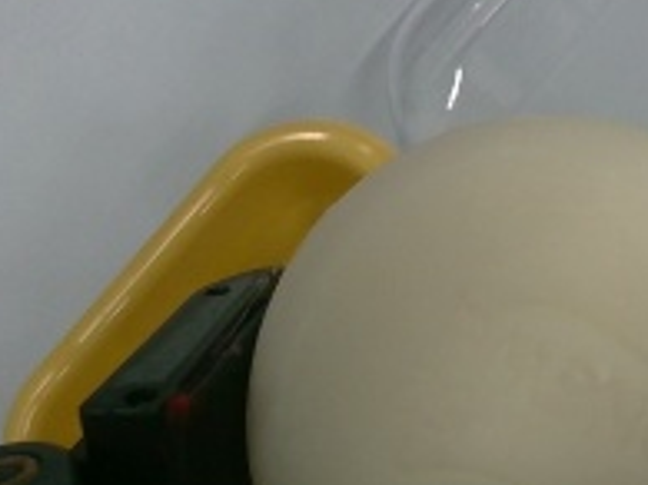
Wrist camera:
Is the yellow soap dish at x=197, y=254 nearer to the point the photo was taken from than the spot at x=224, y=446? Answer: no
Is the spot at x=559, y=436 at a shallower depth than the spot at x=184, y=8? Answer: yes
Estimate the camera's range to the spot at x=433, y=187. Report lengths in inches. Roughly is fine. Reply in plain English. Answer: Seen from the camera, the spot at x=433, y=187 lies at a depth of 3 inches.
Need depth of the spot at x=320, y=154 from the camera. Report lengths in inches. Roughly is fine. Reply in plain English. Answer: The spot at x=320, y=154 sits 5 inches from the camera.
What is the depth value of the spot at x=204, y=436? Report lengths in inches. Roughly is fine. Reply in plain English. Answer: Measured from the camera, the spot at x=204, y=436 is 3 inches away.
how far apart the yellow soap dish at x=197, y=254 and the spot at x=204, y=436
Report lengths in inches. Roughly is fine. Reply in plain English. Answer: Going straight from the yellow soap dish at x=197, y=254 to the spot at x=204, y=436 covers 3 inches.
how about the spot at x=559, y=303, is it farther than 5 inches from the camera Answer: no
